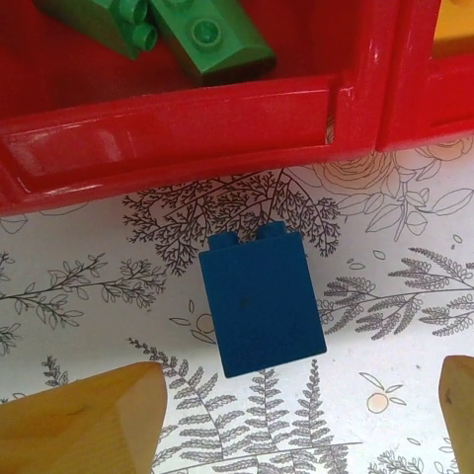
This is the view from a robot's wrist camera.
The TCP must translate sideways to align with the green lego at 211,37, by 3 cm to the left.
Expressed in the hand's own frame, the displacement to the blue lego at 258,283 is 1 cm to the left, 1 cm up and 3 cm forward.
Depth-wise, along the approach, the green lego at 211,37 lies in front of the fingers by 6 cm.
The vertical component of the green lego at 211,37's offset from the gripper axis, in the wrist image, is 8 cm up.
